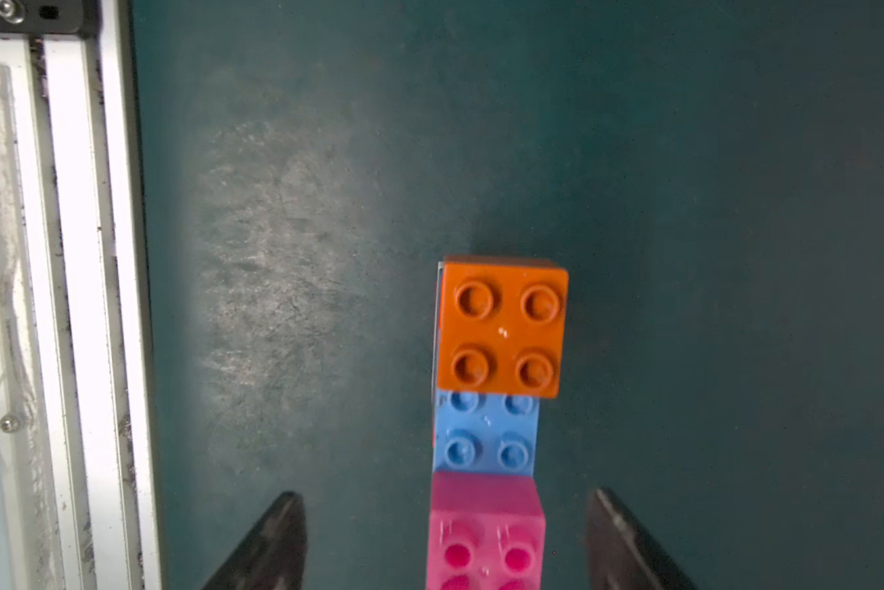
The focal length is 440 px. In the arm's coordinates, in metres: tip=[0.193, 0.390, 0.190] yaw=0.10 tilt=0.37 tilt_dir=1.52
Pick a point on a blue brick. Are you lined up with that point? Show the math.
Blue brick: pixel (487, 435)
Going straight down, the gripper lands at: (423, 439)
Gap right in the image: about 0.019 m
Gap up in the image: about 0.000 m
Image right, in the arm's axes = (cos(yaw), sin(yaw)) = (cos(0.10), sin(0.10)) = (0.995, 0.100)
Image up, in the arm's axes = (-sin(yaw), cos(yaw)) = (-0.100, 0.995)
Move = gap right * image right + gap up * image up = 0.019 * (0.995, 0.100) + 0.000 * (-0.100, 0.995) = (0.019, 0.002) m
Goal = tip + move = (0.193, 0.390) + (0.019, 0.002) = (0.212, 0.392) m
Distance to move = sqrt(0.019^2 + 0.002^2) = 0.019 m
Lined up (within 0.02 m)? 0.019 < 0.02, so yes
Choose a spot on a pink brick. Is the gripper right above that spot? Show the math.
Pink brick: pixel (482, 560)
Going straight down, the gripper lands at: (423, 439)
Gap right in the image: about 0.016 m
Gap up in the image: about -0.026 m
Image right, in the arm's axes = (cos(yaw), sin(yaw)) = (cos(0.10), sin(0.10)) = (0.995, 0.100)
Image up, in the arm's axes = (-sin(yaw), cos(yaw)) = (-0.100, 0.995)
Move = gap right * image right + gap up * image up = 0.016 * (0.995, 0.100) + (-0.026) * (-0.100, 0.995) = (0.019, -0.024) m
Goal = tip + move = (0.193, 0.390) + (0.019, -0.024) = (0.212, 0.366) m
Distance to move = sqrt(0.019^2 + (-0.024)^2) = 0.031 m
Lined up (within 0.02 m)? 0.031 >= 0.02, so no
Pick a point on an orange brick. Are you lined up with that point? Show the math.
Orange brick: pixel (503, 325)
Going straight down, the gripper lands at: (423, 439)
Gap right in the image: about 0.020 m
Gap up in the image: about 0.036 m
Image right, in the arm's axes = (cos(yaw), sin(yaw)) = (cos(0.10), sin(0.10)) = (0.995, 0.100)
Image up, in the arm's axes = (-sin(yaw), cos(yaw)) = (-0.100, 0.995)
Move = gap right * image right + gap up * image up = 0.020 * (0.995, 0.100) + 0.036 * (-0.100, 0.995) = (0.016, 0.038) m
Goal = tip + move = (0.193, 0.390) + (0.016, 0.038) = (0.209, 0.428) m
Distance to move = sqrt(0.016^2 + 0.038^2) = 0.041 m
Lined up (within 0.02 m)? 0.041 >= 0.02, so no
